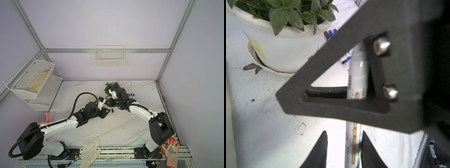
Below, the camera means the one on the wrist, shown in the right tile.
Q1. Identify whether the white plant pot located at (282, 55) is left or right of the gripper in the image.
A1. Left.

Q2. On the wrist camera, does the arm need to shift up or down to be pointed dead at the white plant pot located at (282, 55)?
A2. Up.

Q3. For this image, determine the depth of the white plant pot located at (282, 55).
A3. 6.9 inches.

